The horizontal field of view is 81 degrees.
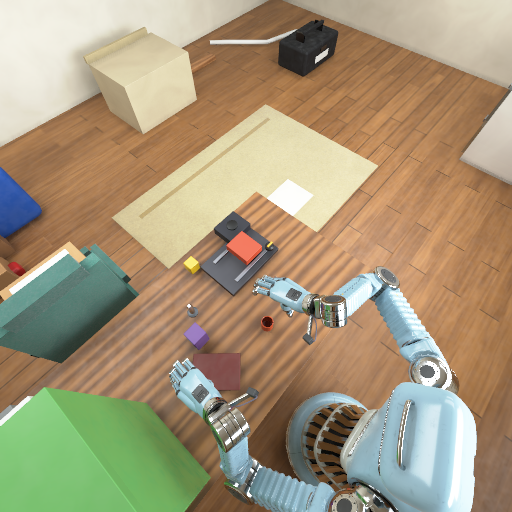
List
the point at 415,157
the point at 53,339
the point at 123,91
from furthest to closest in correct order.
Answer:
the point at 415,157 > the point at 123,91 > the point at 53,339

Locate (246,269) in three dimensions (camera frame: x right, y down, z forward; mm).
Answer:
(-41, 58, 1288)

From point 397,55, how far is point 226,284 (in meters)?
3.75

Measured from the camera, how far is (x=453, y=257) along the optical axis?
219.9 centimetres

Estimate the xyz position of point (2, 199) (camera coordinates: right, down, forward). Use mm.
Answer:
(-1755, -391, 2071)

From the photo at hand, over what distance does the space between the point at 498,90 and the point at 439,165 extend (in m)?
1.44

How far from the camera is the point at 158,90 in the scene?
8.829 ft

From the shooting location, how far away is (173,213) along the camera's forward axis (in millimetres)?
2381

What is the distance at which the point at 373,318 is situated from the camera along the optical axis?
6.494 feet

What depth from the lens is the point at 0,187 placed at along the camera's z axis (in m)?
2.02

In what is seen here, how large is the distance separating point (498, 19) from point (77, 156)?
13.727 ft

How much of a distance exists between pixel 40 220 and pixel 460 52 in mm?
4448

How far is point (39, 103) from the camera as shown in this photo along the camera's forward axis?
279.7 cm

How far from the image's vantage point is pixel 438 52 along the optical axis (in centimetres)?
336.8

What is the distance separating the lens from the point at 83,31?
273.0cm

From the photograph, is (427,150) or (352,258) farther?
(427,150)

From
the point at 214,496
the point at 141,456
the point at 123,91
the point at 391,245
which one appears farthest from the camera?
the point at 123,91

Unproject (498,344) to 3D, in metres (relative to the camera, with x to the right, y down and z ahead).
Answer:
(1.538, 0.561, 1.897)

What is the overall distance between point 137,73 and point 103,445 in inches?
111.36

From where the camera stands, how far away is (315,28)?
3128 mm

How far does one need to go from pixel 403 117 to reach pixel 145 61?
2469 mm

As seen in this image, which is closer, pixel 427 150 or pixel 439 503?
pixel 439 503
